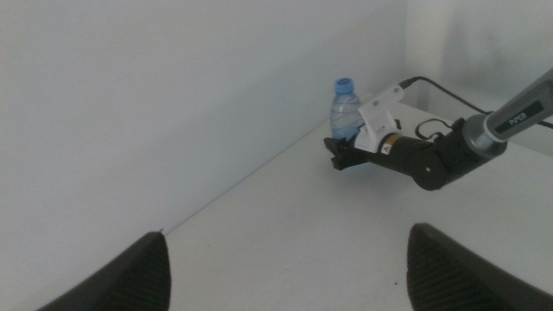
Estimate the camera's range to the surface at (123,278).
Estimated at 3.5 inches.

Estimate the camera's range to the surface at (265,181).
Estimated at 29.2 inches.

Estimate the camera's range to the surface at (526,35).
Estimated at 28.6 inches.

Estimate the camera's range to the surface at (196,271).
Estimated at 24.4 inches.

